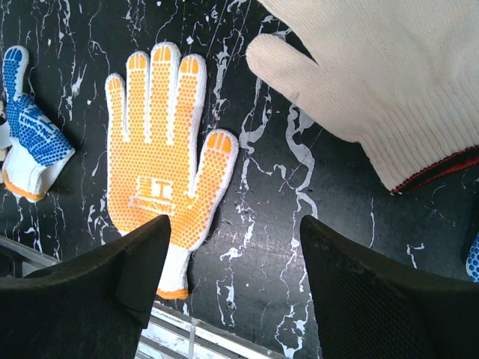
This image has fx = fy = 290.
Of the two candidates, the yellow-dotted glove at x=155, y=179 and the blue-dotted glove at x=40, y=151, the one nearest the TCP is the yellow-dotted glove.
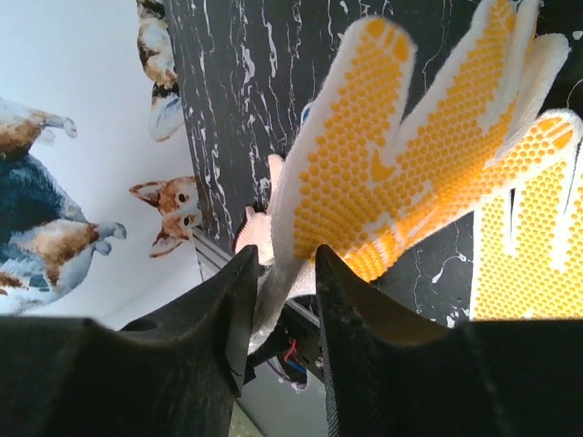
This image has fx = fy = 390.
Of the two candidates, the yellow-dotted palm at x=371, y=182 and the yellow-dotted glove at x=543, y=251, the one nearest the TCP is the yellow-dotted palm.
